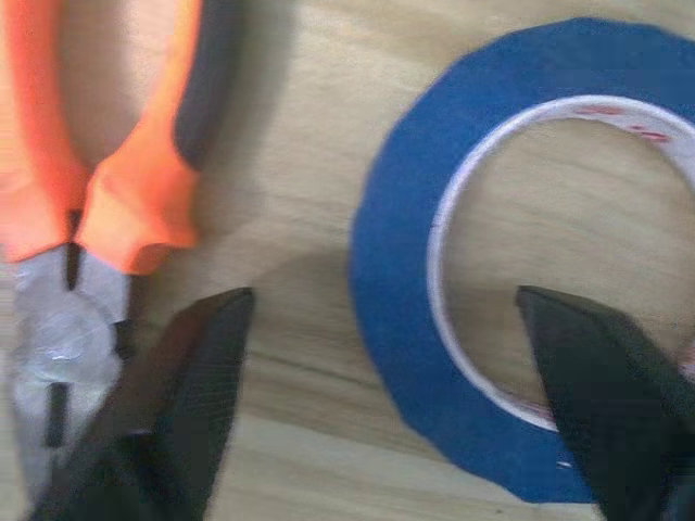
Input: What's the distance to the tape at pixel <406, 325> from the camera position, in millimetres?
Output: 100 mm
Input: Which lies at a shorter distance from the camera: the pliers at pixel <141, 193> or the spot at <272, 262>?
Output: the pliers at pixel <141, 193>
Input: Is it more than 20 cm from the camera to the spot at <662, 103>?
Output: no
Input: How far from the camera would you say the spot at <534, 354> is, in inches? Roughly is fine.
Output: 4 in
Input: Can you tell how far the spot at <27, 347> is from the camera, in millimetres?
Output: 86 mm
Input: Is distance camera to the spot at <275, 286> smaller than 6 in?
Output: yes
